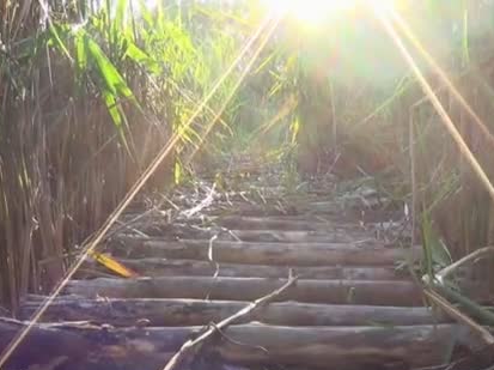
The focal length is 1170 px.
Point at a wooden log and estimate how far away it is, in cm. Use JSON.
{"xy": [227, 350], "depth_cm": 232.4}
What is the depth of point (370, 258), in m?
3.05
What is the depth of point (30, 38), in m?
2.63
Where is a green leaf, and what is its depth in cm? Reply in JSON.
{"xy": [108, 71], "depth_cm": 280.3}
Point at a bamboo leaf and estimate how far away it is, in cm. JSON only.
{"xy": [113, 265], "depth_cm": 289.0}
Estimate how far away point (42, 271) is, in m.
2.74
